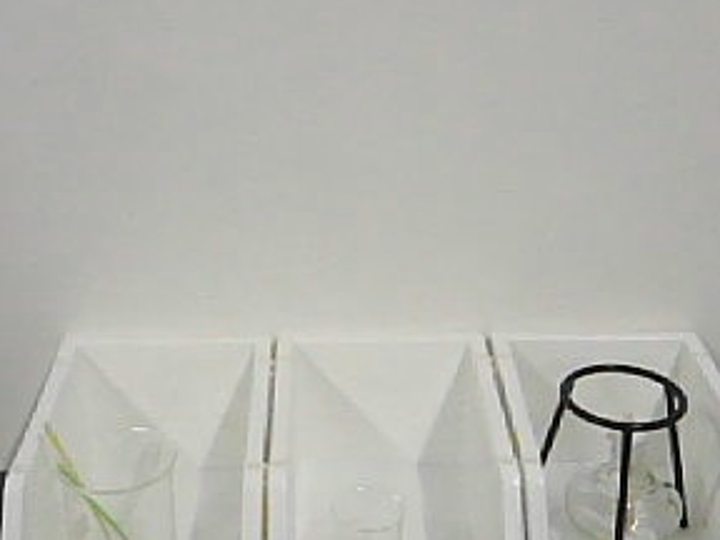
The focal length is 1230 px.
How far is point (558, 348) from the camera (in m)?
0.910
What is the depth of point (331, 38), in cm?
82.4
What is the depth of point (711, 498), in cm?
83.9
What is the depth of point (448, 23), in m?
0.823
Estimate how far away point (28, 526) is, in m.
0.740
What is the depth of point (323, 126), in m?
0.850
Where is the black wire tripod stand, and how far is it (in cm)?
(663, 423), 92.5 cm
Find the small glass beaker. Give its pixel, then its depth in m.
(371, 513), 0.880 m
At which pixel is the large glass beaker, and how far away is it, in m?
(106, 486), 0.919 m
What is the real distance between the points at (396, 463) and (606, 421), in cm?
16.2
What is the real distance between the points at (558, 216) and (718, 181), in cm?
11.5
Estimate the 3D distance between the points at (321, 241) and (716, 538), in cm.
34.2
